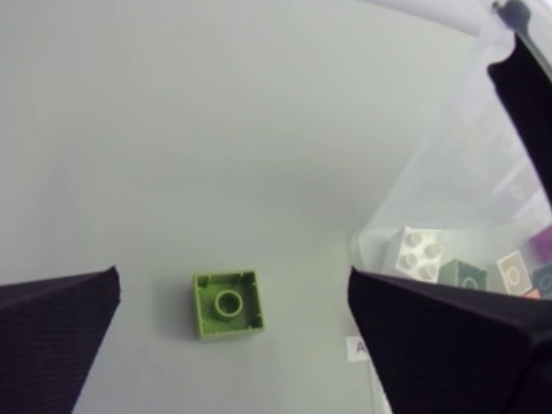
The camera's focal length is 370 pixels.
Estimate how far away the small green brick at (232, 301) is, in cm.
18.2
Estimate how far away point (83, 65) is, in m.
0.265
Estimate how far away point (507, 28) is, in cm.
7.5
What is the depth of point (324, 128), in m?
0.266
